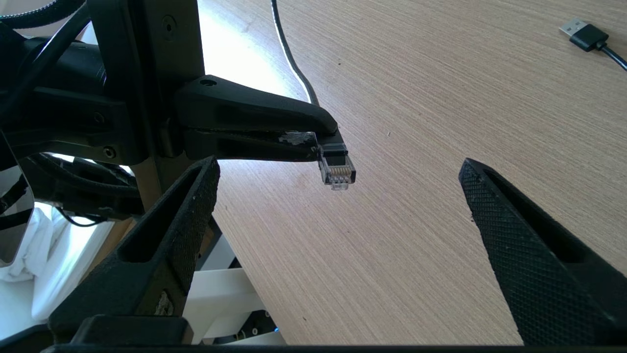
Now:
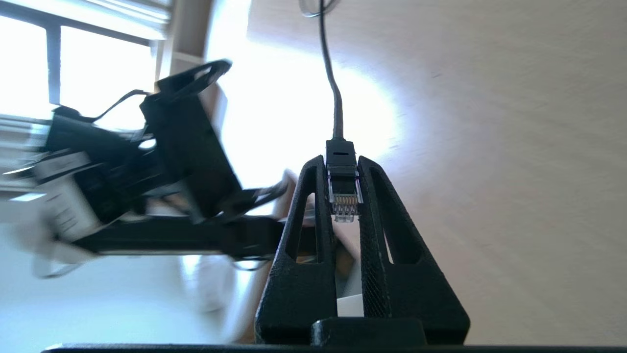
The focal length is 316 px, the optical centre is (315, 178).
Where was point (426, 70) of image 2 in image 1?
[330, 55]
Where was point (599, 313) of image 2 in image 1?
[425, 294]
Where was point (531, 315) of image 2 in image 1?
[374, 296]
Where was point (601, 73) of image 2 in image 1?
[467, 97]
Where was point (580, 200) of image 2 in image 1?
[431, 200]
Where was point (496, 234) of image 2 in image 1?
[360, 221]
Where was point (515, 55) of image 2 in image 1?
[408, 63]
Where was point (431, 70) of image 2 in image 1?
[335, 57]
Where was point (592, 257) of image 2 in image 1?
[430, 248]
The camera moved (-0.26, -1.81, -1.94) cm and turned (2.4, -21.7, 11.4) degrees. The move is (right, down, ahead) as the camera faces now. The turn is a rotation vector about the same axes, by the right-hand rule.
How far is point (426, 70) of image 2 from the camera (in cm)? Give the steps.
Match in image 1: (330, 55)
Lens distortion: small
Without the rotation = (330, 55) rotated by (-2.4, 21.7, -11.4) degrees = (430, 48)
Disparity in y = 48 - 70 = -22 px
Pixels from centre = 48 - 178 = -130 px
Depth = (focal length * move down - pixels from centre * move ahead) / disparity = (316 * (-1.81) - (-130) * (-1.94)) / (-22) = (-571.96 - 252.2) / (-22) = -824.16 / (-22) = 37.5 cm
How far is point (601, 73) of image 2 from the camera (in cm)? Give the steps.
Match in image 1: (467, 97)
Lens distortion: small
Without the rotation = (467, 97) rotated by (-2.4, 21.7, -11.4) degrees = (626, 37)
Disparity in y = 37 - 73 = -36 px
Pixels from centre = 37 - 178 = -141 px
Depth = (focal length * move down - pixels from centre * move ahead) / disparity = (316 * (-1.81) - (-141) * (-1.94)) / (-36) = (-571.96 - 273.54) / (-36) = -845.5 / (-36) = 23.5 cm
